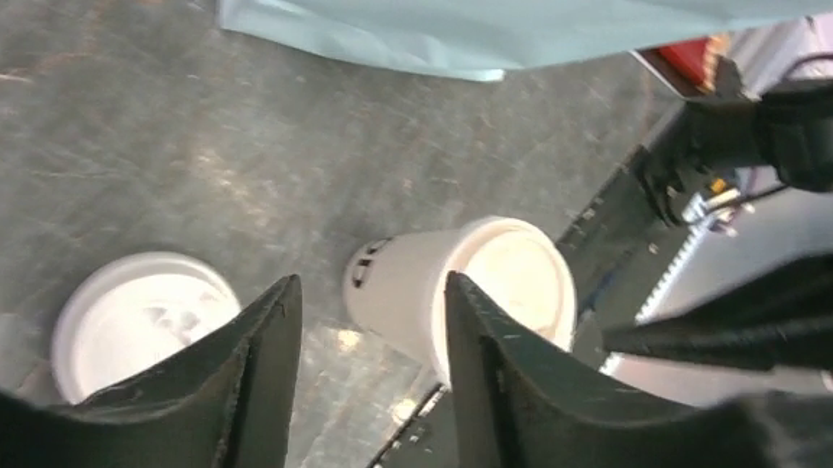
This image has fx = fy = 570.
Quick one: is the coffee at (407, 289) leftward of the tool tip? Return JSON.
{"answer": false}
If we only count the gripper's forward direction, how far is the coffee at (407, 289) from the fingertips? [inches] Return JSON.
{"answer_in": 2.6}
